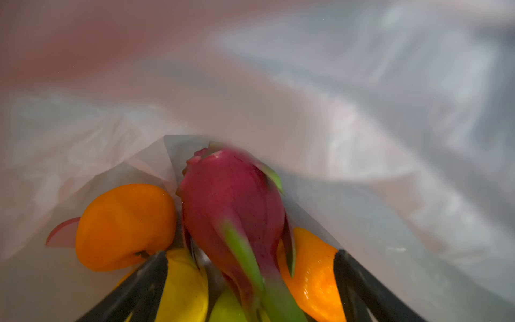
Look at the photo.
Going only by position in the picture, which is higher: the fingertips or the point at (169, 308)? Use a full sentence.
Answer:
In the picture, the fingertips appear higher than the point at (169, 308).
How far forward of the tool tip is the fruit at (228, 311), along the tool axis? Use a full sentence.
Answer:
For the fingertips to be even with the fruit at (228, 311), the arm must advance 15 mm.
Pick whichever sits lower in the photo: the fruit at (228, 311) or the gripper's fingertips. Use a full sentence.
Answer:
In the photo, the fruit at (228, 311) appears lower than the gripper's fingertips.
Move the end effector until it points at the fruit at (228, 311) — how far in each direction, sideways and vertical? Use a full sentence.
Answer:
Depth aside, aligning with the fruit at (228, 311) needs a move of 17 mm to the left and 76 mm down.
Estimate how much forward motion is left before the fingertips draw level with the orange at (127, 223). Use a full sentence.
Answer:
The gripper's remaining advance to be level with the orange at (127, 223) is 45 mm.
